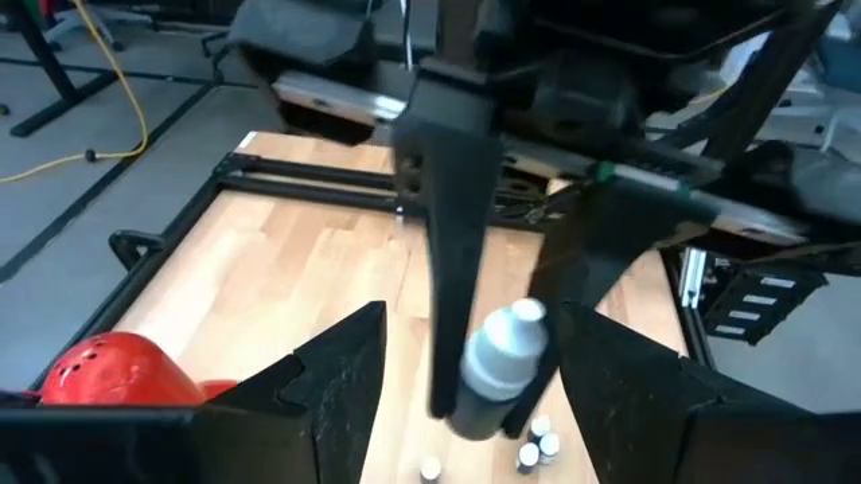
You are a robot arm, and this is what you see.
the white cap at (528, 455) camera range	42.1 cm.
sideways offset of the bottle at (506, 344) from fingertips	0.6 cm right.
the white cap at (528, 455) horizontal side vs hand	Right.
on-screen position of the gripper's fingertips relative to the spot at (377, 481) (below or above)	Above.
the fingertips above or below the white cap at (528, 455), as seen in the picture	Above.
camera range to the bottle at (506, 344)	9.9 cm.
